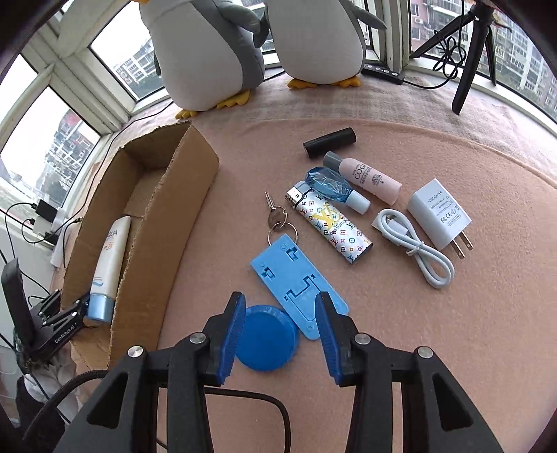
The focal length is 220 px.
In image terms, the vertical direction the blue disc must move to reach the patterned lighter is up.
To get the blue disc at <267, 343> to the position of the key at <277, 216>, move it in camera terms 6 mm to the right, 93 mm up and 45 mm forward.
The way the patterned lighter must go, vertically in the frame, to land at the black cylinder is up.
